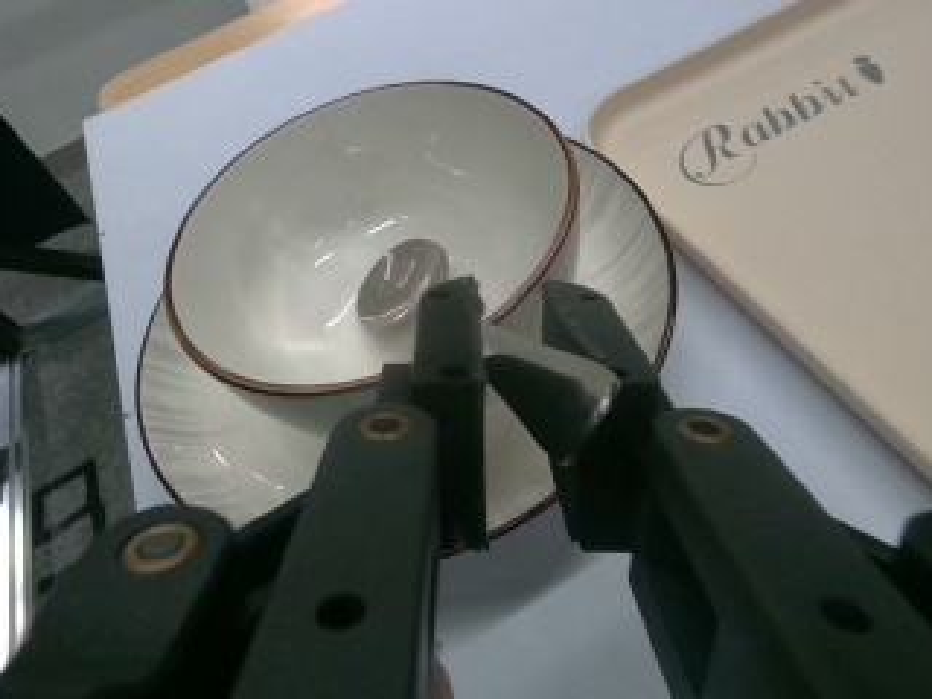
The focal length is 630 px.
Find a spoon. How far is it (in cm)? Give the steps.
Position in the image: (412, 275)
Opposite edges: (363, 321), (436, 242)
Apparent span = sqrt((436 - 363)**2 + (321 - 242)**2) = 108 px
True span ~ 3.5 cm
Depth = focal length * true span / apparent span = 630 * 3.5 / 108 = 20.4 cm
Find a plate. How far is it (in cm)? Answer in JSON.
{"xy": [199, 423], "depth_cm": 20.7}
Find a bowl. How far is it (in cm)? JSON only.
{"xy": [286, 231], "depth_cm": 20.8}
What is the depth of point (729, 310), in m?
0.216
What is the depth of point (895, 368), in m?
0.189
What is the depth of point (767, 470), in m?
0.070
